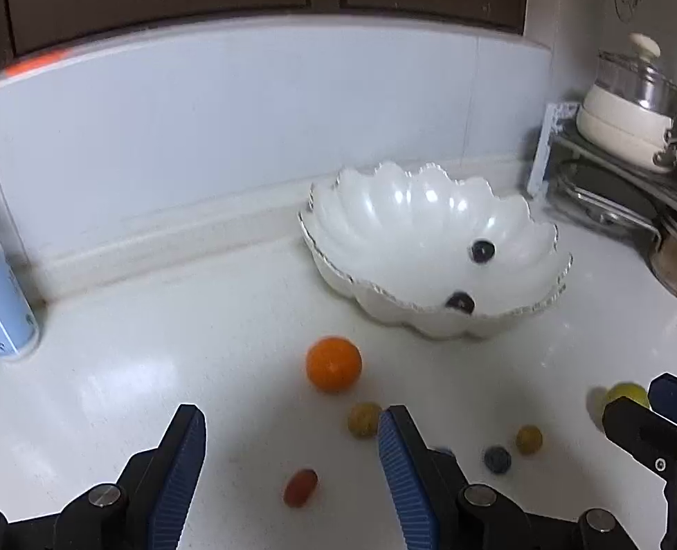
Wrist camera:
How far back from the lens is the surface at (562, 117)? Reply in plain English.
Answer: About 0.560 m.
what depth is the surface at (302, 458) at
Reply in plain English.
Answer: I'd estimate 0.284 m.
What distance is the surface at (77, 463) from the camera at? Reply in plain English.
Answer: About 0.254 m.
